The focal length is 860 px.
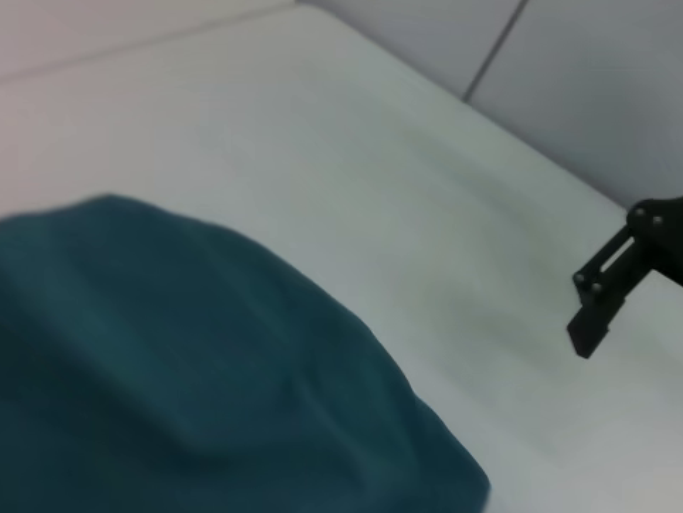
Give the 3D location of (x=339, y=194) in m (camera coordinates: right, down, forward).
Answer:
(-0.001, -0.041, 0.577)

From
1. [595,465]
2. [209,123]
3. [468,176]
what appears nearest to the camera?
[595,465]

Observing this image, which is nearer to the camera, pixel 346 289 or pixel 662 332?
pixel 346 289

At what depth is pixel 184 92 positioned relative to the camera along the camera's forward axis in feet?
1.933

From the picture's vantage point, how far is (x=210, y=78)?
0.620 m

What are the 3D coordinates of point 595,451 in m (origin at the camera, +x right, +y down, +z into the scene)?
(0.143, 0.110, 0.480)

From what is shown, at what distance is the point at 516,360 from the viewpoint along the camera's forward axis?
0.515 m

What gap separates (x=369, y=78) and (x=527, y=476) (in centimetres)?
41.9

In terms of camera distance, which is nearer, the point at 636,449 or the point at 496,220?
the point at 636,449

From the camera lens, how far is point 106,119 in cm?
52.0

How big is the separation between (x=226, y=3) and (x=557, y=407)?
1.455 feet

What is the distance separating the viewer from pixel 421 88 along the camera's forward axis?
790mm

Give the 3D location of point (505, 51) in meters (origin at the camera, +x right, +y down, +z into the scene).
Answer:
(0.148, -0.185, 0.788)

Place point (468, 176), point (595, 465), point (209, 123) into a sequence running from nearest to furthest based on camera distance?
point (595, 465)
point (209, 123)
point (468, 176)

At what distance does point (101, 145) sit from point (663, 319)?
1.384ft

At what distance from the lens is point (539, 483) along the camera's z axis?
1.434 ft

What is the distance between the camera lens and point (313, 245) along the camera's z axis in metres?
0.515

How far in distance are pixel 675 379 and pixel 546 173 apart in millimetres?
246

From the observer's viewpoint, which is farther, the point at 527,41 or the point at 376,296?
the point at 527,41

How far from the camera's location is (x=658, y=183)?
2.561 feet

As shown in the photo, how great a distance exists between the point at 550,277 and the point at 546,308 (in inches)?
1.77

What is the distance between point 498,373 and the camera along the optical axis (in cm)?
49.6

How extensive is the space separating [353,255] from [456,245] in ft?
0.327
